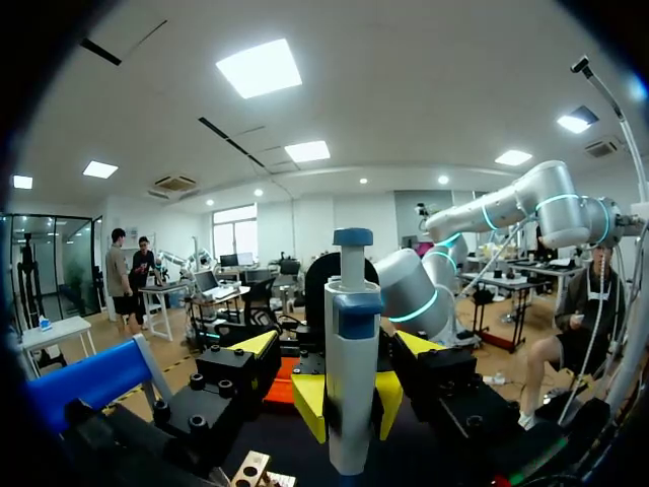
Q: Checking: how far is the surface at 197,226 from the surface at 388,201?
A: Somewhere around 5.45 metres.
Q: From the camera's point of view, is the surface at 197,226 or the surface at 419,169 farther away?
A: It would be the surface at 197,226.
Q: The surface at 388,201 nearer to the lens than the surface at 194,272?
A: No.
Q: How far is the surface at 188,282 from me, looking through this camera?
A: It's 2.48 metres away.
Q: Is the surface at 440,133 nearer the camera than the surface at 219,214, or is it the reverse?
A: the surface at 440,133
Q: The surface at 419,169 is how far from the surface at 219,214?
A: Roughly 5.34 metres.
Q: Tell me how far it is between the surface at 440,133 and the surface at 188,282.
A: roughly 4.11 metres
